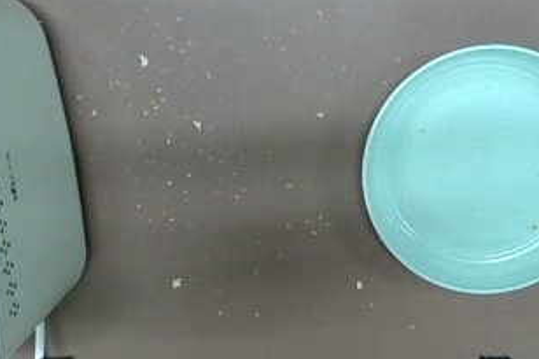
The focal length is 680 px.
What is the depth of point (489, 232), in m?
0.552
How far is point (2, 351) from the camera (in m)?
0.397
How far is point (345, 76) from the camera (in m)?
0.538
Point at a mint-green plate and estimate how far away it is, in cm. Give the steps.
Pixel: (489, 154)
Endpoints: (489, 46), (489, 293)
Apparent span = 293 - 46 = 247 px
Actual span ≈ 19.8 cm
Distance = focal length * actual span / apparent span = 680 * 19.8 / 247 = 54.5 cm
